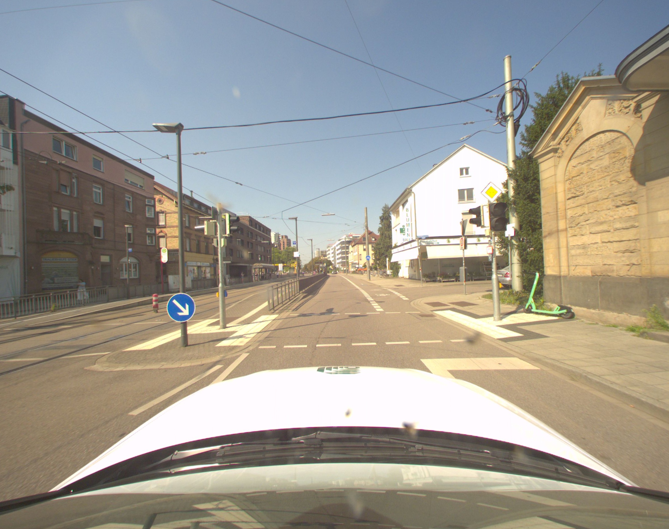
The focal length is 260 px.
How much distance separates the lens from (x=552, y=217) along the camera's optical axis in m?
6.92

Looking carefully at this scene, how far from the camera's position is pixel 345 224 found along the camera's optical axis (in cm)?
2985

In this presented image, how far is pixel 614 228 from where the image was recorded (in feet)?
18.0

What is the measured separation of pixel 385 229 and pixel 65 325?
5480 cm

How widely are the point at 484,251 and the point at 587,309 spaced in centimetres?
1499

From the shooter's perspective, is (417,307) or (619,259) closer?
(619,259)

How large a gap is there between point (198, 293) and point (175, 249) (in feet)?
131

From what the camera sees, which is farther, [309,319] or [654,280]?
[309,319]

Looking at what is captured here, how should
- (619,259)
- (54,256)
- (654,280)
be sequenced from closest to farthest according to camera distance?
(654,280), (619,259), (54,256)

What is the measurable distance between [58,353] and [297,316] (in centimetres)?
569

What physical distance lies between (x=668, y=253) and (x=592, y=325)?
187 cm

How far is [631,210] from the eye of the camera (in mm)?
5154

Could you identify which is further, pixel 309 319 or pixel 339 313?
pixel 339 313

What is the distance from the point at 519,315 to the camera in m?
7.19

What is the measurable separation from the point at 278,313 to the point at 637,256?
9.14 metres

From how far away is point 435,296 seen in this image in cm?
1255

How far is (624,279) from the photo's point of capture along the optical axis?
5.29m

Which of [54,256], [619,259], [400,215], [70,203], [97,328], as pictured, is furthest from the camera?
[400,215]

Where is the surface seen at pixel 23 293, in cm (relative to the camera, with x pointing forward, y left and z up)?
(1936, 2306, -211)

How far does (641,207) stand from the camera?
4975 mm

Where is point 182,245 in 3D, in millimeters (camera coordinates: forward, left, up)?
(39887, 23225, 2818)

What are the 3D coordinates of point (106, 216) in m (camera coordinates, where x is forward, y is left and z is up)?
(26.72, 23.29, 4.80)

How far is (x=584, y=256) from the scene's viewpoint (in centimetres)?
616
